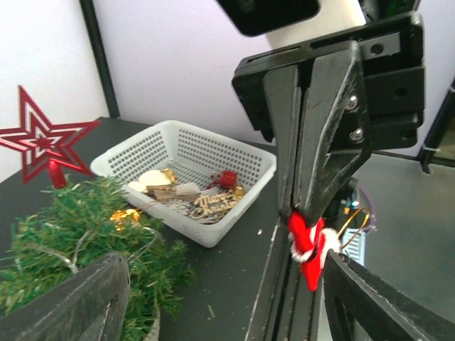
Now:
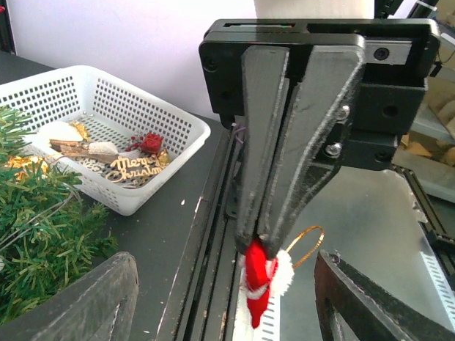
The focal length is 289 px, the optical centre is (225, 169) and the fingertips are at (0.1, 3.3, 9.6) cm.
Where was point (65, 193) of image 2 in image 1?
[150, 237]
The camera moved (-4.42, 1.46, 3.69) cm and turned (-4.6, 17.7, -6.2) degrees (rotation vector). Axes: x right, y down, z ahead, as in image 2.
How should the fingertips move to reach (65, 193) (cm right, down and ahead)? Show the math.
Same point in image 1: (150, 237)
Lens distortion: small
Without the rotation = (150, 237) rotated by (4.6, -17.7, 6.2) degrees = (38, 206)
Disparity in x = 38 − 65 = -27 px
Pixels from centre = 38 − 225 = -187 px
Depth = (focal length × move right − pixels from centre × move ahead) / disparity = (289 × (-4.42) − (-187) × 3.69) / (-27) = (-1277.38 − (-690.03)) / (-27) = -587.35 / (-27) = 21.8 cm
Right of the camera ≈ -12.2 cm
Down from the camera ≈ 1.9 cm
Offset = (right, down, depth) − fingertips = (-12.2, 1.9, 21.8) − (0.1, 3.3, 9.6) = (-12.3, -1.4, 12.2) cm
Would the fingertips close on that exact spot? no
